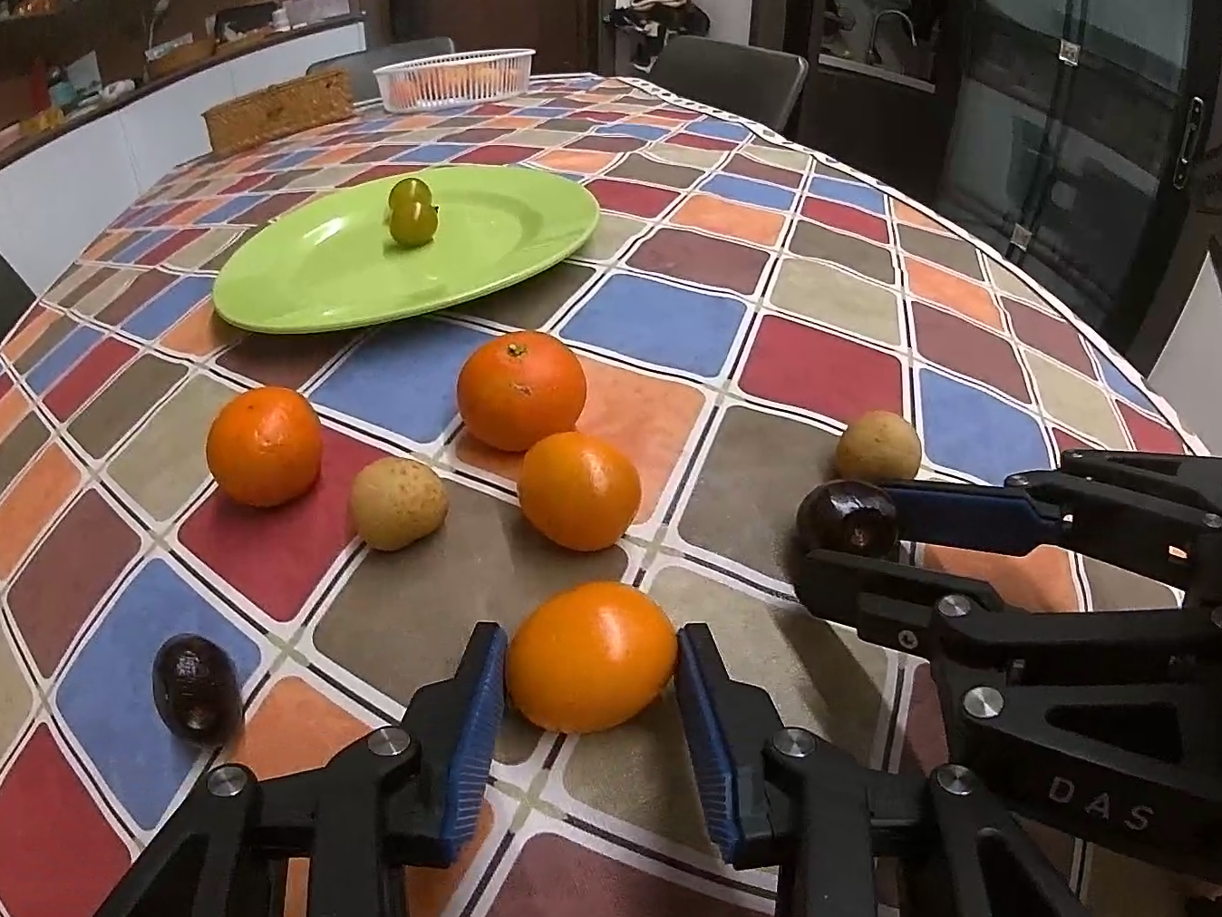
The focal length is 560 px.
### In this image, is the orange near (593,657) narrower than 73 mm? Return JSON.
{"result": true}

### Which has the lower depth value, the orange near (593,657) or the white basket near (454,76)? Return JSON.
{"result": "orange"}

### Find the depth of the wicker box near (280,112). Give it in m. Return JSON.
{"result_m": 0.628}

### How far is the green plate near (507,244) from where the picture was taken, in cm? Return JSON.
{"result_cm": 27.1}

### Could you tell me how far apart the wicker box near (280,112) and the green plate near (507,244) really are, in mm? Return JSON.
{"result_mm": 746}

